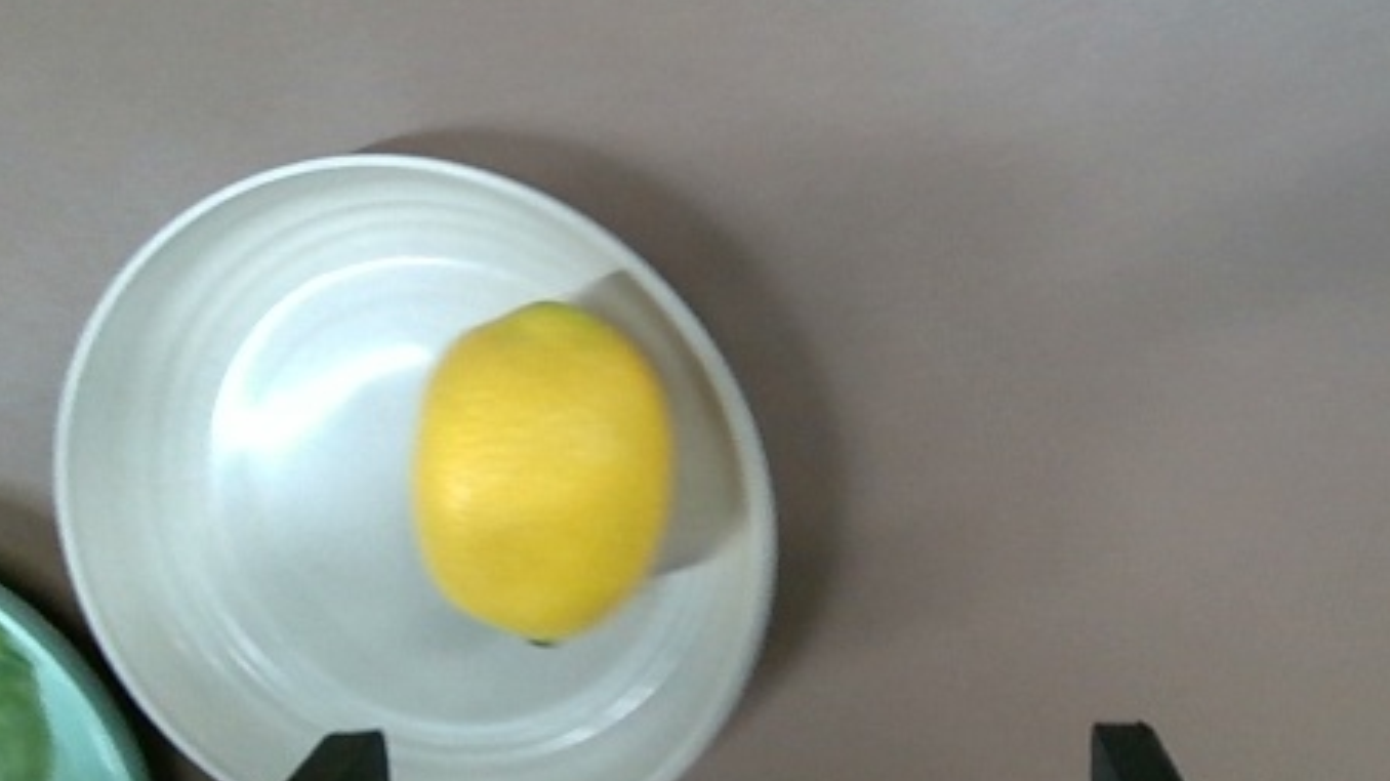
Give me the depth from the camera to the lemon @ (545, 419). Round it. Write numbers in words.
twenty-seven centimetres
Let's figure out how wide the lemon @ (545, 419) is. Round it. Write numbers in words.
six centimetres
